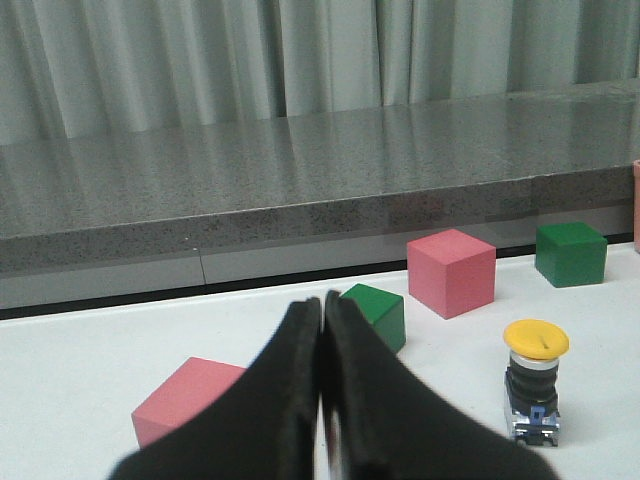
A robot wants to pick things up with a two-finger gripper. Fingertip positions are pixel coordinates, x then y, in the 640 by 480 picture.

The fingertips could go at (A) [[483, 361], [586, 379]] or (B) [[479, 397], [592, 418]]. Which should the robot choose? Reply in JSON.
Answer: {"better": "A", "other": "slips"}

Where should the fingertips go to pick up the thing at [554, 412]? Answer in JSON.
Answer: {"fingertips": [[484, 364], [584, 383]]}

